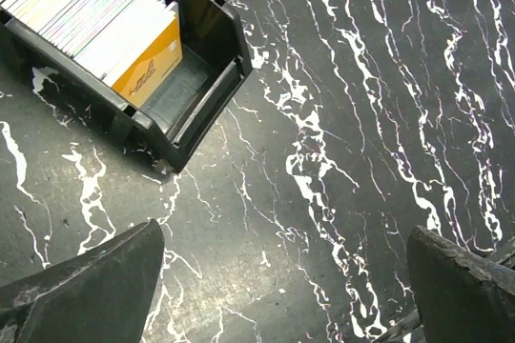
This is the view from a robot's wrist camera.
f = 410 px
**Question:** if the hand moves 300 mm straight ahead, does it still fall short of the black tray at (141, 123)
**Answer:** no

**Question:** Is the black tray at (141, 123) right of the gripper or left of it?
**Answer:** left

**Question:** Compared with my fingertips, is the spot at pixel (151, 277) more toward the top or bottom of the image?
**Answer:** bottom

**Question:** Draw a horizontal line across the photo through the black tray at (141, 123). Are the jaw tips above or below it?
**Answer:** below

